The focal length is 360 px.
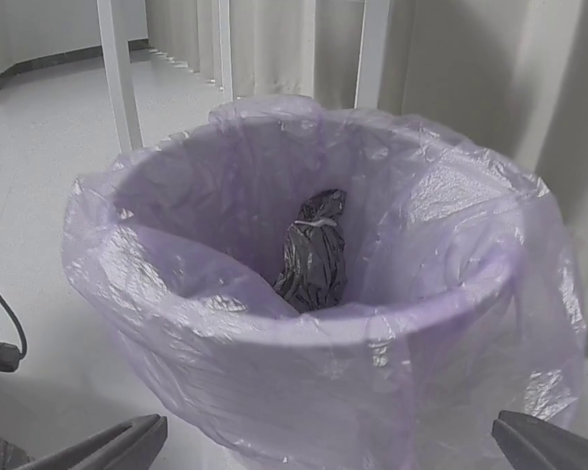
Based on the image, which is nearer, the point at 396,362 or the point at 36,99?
the point at 396,362

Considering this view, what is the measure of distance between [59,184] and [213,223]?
63.8 cm

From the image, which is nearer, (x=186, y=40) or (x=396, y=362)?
(x=396, y=362)

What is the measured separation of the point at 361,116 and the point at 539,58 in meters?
0.274

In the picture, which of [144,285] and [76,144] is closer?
[144,285]

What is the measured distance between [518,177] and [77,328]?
18.11 inches

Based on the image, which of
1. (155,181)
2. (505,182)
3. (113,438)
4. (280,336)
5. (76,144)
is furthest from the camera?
(76,144)

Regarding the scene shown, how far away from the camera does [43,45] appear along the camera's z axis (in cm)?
225.6

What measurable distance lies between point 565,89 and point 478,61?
0.172m

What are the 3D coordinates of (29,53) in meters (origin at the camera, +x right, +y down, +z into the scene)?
(-2.059, -1.391, 2.236)

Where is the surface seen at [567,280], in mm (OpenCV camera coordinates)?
(124, 20, 134)

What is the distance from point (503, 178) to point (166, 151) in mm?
209

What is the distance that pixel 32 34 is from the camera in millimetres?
2163

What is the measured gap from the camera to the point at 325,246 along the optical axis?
0.858ft

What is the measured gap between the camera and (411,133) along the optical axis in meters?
0.236

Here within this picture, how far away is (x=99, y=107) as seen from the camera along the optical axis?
1215 millimetres

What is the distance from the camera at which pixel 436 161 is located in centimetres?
21.7

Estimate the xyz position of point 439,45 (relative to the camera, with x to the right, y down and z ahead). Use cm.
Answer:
(20.6, -27.6, 45.6)

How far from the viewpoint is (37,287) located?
1.450ft

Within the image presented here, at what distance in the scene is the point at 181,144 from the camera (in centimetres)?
24.2

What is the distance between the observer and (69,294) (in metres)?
0.434

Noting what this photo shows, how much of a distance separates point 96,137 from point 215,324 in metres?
1.043

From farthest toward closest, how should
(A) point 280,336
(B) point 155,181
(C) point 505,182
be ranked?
(B) point 155,181 → (C) point 505,182 → (A) point 280,336
